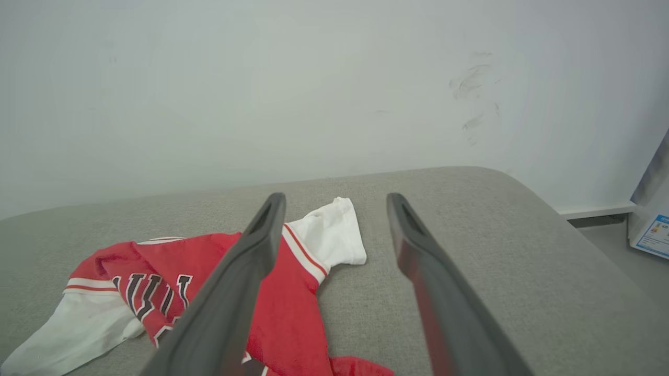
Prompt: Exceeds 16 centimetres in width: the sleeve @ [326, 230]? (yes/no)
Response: no

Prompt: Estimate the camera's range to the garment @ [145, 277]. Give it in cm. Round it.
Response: Depth: 24 centimetres.

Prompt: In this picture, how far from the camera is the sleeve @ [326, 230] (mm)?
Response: Close to 320 millimetres.

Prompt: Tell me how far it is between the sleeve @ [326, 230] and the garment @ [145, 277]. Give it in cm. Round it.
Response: Best guess: 19 centimetres.

